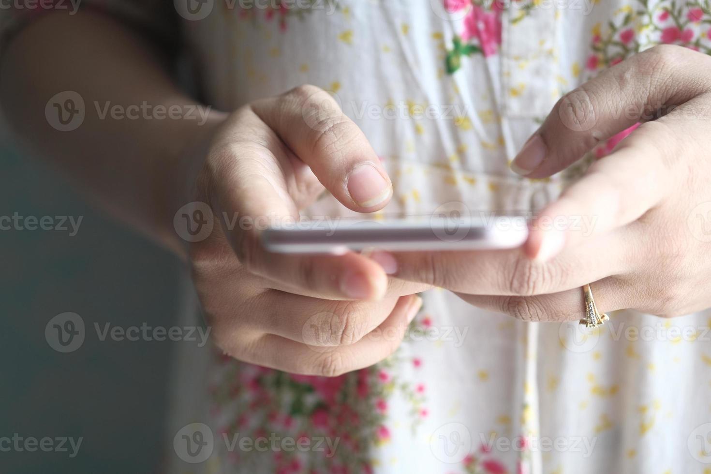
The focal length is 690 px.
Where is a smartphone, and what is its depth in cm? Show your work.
Location: (398, 234)
Endpoints: (261, 239), (526, 232)
Size in pixels = sqrt((526 - 261)^2 + (239 - 232)^2) = 265 px
Physical size: about 6.5 cm
Depth = focal length * physical size / size in pixels = 690 * 6.5 / 265 = 16.9 cm
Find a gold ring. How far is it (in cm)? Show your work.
Location: (591, 310)
Endpoints: (585, 285), (596, 327)
Size in pixels = sqrt((596 - 585)^2 + (327 - 285)^2) = 43 px
Physical size: about 1.4 cm
Depth = focal length * physical size / size in pixels = 690 * 1.4 / 43 = 22.5 cm
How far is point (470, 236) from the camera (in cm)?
16.6
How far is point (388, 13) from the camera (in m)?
0.281
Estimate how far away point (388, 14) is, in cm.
28.1
